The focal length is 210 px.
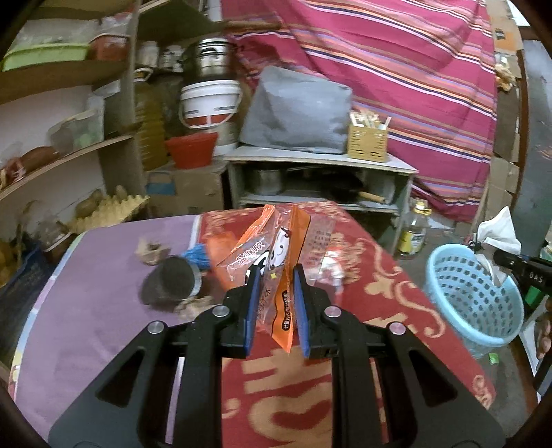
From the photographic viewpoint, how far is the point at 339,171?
1016 millimetres

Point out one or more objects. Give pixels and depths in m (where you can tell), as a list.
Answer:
- table (373,276): 0.302 m
- mask (497,231)
- dark round cup (171,281): 0.223 m
- basket (473,293)

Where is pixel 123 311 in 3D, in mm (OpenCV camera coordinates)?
(-224, 136, 232)

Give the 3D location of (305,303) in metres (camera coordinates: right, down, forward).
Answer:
(0.012, 0.035, 0.084)

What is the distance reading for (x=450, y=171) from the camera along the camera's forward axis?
1.00m

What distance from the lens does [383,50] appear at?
769mm

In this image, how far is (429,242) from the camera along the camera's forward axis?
47.47 inches

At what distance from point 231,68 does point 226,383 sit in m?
1.13

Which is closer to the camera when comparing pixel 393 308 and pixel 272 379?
pixel 272 379

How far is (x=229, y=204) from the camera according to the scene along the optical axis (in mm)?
916

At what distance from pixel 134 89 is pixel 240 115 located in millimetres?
555

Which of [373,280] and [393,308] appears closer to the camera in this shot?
[393,308]

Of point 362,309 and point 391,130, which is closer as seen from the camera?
point 362,309

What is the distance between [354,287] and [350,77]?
103.8cm

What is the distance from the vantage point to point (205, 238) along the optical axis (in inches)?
15.68

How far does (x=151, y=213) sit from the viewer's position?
2.645ft

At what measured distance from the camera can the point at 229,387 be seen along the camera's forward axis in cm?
16.3

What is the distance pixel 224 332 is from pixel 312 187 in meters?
0.98
